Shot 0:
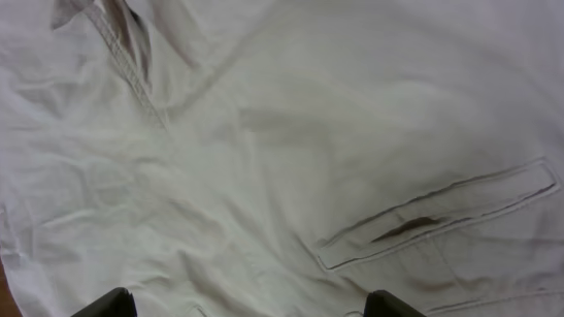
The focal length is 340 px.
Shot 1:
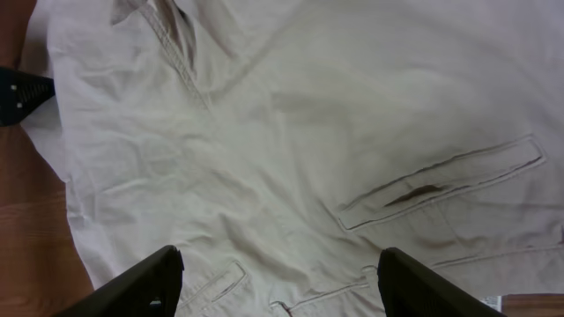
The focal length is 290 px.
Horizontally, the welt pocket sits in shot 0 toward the right.
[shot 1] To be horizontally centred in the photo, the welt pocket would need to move left.
